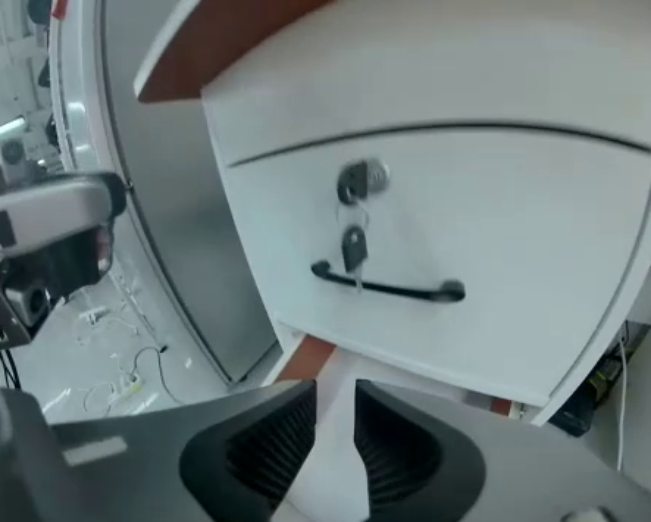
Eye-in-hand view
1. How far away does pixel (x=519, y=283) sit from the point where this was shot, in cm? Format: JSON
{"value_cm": 11.4}
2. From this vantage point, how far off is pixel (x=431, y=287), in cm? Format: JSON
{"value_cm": 15.5}
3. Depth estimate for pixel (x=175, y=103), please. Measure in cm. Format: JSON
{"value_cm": 43.4}
